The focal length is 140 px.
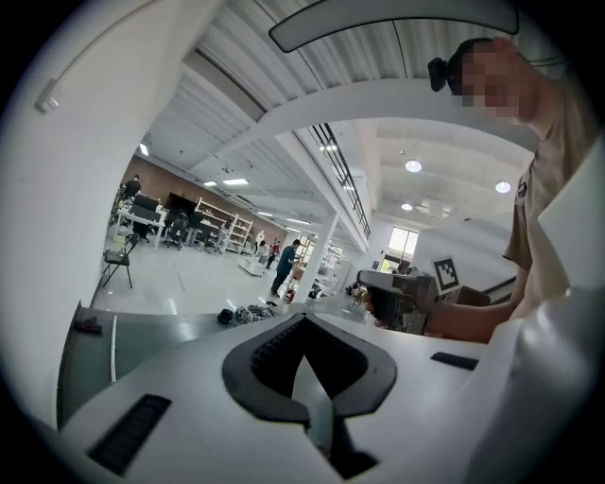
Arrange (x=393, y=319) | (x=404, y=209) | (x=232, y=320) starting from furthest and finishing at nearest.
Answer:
(x=404, y=209) → (x=232, y=320) → (x=393, y=319)

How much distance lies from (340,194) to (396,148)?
356.1 centimetres

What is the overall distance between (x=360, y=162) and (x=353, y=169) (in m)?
0.608

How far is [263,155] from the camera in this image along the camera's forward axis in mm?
2477

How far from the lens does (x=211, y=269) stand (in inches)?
146.34

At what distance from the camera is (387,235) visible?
716.0cm

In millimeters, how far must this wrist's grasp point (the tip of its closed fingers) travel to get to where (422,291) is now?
224

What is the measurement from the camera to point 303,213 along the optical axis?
5.468 meters

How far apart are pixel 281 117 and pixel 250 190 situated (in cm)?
382.0

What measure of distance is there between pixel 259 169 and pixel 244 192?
2113mm

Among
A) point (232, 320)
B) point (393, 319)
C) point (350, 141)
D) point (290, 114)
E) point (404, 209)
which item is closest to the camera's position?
point (393, 319)

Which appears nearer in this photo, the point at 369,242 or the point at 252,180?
the point at 252,180

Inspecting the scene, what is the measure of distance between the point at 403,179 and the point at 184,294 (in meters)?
8.176

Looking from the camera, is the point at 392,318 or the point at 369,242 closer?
the point at 392,318

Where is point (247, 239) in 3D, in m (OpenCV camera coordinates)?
(-2.653, -0.202, 6.579)

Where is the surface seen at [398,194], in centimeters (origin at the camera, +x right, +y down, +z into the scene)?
(490.5, -254.7, 630.3)

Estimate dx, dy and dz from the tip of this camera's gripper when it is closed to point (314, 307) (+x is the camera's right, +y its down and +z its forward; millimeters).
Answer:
(285, 1550, 3286)

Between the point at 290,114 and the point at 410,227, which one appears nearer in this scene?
the point at 290,114

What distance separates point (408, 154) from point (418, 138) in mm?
793

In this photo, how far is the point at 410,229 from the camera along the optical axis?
6717mm

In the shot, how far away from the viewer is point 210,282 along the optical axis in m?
3.009

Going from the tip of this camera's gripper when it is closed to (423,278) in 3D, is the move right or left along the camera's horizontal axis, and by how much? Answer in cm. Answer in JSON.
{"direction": "right", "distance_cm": 20.7}

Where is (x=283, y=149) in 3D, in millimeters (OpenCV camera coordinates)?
(-263, -1275, 1719)

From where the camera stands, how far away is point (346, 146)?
4175mm

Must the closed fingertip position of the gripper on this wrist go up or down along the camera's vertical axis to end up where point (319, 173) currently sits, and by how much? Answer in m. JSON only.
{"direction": "up", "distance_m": 1.334}

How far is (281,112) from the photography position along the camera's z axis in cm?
121.7

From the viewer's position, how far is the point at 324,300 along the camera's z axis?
14.305ft
